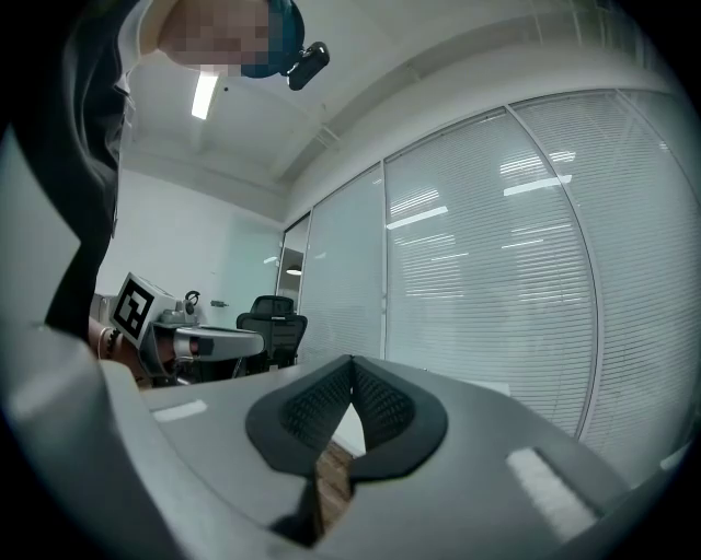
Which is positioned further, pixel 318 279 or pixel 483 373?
pixel 318 279

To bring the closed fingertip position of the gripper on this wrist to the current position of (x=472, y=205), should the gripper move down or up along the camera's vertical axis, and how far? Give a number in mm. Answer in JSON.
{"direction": "up", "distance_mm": 451}

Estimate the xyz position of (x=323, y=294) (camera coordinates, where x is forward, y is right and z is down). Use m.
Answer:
(1.508, -0.266, 0.173)

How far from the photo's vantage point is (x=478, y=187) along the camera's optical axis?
75.1 cm

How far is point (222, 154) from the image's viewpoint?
2.017 meters

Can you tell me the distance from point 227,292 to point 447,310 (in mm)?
2551

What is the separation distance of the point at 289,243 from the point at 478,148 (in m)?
2.655

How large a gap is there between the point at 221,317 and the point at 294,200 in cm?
216.0

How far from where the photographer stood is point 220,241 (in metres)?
2.000

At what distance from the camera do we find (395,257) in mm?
1062

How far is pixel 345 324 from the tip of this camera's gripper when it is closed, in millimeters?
1180

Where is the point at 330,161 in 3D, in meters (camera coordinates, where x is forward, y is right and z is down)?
(2.042, -0.312, -1.611)

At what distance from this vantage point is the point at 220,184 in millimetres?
2017

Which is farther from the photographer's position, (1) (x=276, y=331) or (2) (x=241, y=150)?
(2) (x=241, y=150)

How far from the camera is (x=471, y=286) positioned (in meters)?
0.721

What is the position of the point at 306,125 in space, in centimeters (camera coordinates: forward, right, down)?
(177.2, -64.0, -208.6)

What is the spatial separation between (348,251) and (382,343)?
78.7 cm

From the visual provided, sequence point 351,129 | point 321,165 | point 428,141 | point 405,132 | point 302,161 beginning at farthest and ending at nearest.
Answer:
1. point 302,161
2. point 321,165
3. point 351,129
4. point 405,132
5. point 428,141

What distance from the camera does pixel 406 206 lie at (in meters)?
1.079

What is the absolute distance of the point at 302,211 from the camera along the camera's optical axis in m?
2.241

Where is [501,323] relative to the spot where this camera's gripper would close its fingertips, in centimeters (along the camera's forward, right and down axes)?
(48.4, 68.3, 16.2)

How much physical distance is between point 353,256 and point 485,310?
97.7 cm

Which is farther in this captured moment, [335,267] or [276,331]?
[335,267]

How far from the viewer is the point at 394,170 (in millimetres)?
1223

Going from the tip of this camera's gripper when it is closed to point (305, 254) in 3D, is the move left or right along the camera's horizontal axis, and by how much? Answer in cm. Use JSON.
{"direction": "left", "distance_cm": 55.7}

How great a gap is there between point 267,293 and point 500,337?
2695 millimetres

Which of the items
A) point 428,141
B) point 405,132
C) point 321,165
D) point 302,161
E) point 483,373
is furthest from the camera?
point 302,161
